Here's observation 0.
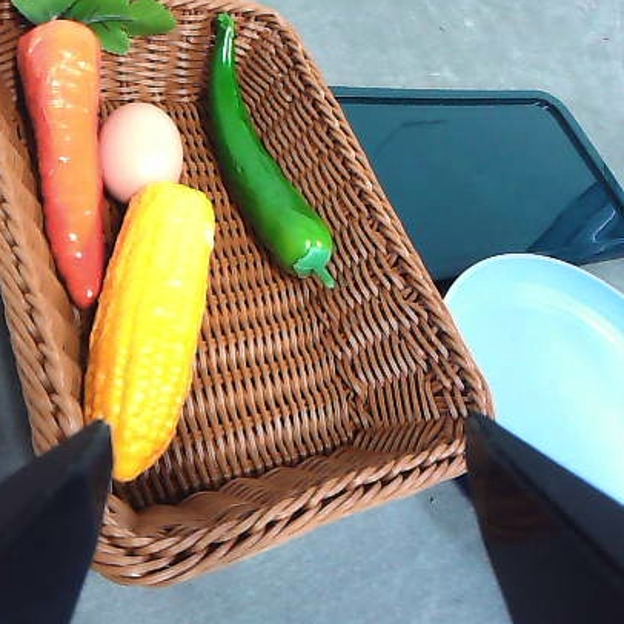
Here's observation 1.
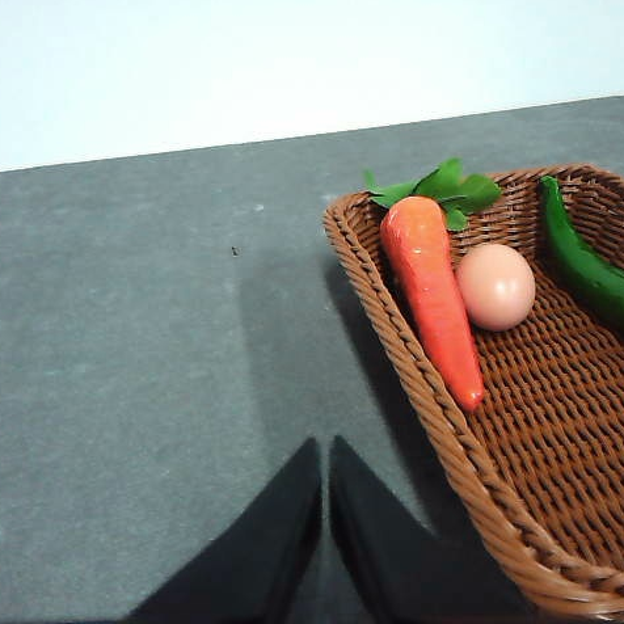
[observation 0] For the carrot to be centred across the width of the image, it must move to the right.
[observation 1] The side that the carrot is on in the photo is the right.
